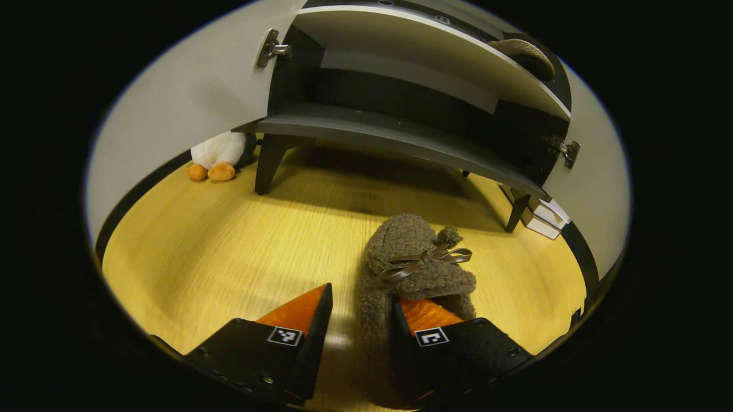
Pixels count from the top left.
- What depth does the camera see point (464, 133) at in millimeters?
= 446
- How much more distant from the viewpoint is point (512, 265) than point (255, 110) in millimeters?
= 70
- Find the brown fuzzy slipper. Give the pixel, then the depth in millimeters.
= (415, 263), 121 mm
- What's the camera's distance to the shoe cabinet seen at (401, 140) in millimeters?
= 176
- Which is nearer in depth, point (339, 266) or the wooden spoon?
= Wooden spoon not visible.
